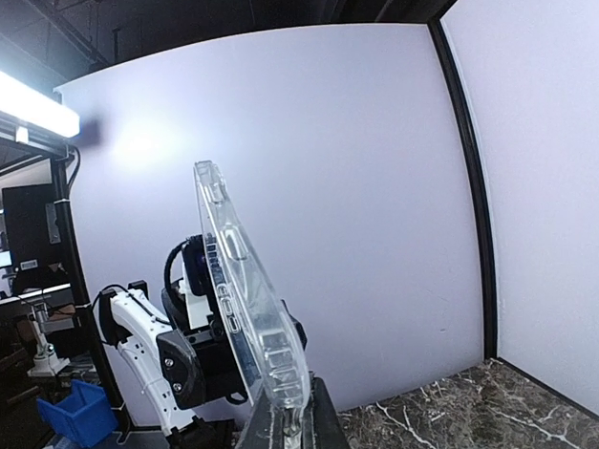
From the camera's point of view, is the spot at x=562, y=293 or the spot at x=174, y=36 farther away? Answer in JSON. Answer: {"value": "spot at x=174, y=36"}
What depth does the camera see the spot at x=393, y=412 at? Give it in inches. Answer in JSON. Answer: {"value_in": 25.1}
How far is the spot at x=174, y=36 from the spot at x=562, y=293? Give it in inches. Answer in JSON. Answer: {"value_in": 138.5}
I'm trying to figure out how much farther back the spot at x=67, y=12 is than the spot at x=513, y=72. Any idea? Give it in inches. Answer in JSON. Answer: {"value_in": 58.3}
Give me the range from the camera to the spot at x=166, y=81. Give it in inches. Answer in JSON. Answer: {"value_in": 26.7}
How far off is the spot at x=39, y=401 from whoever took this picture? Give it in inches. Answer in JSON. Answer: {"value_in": 23.4}
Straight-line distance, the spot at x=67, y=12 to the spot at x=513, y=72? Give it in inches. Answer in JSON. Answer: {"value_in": 133.1}
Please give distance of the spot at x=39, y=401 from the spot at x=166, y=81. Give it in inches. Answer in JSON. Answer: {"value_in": 35.6}
